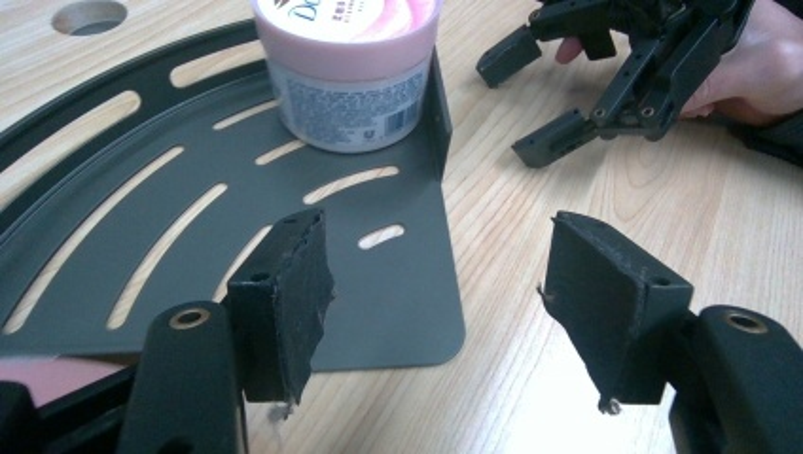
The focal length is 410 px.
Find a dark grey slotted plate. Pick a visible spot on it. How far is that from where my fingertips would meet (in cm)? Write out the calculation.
Where the fingertips would meet: at (436, 254), depth ≈ 11.4 cm
Dark grey slotted plate: at (394, 318), depth ≈ 18.5 cm
Ahead = object depth − fingertip depth = 18.5 − 11.4 = 7.1 cm
Right of the fingertips ≈ -1.3 cm
Down from the fingertips ≈ 3.4 cm
Distance = √(ahead² + right² + down²) = √(7.1² + (-1.3)² + 3.4²) = 8.0 cm
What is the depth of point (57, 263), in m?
0.190
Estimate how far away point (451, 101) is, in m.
0.277
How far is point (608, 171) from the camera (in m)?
0.251
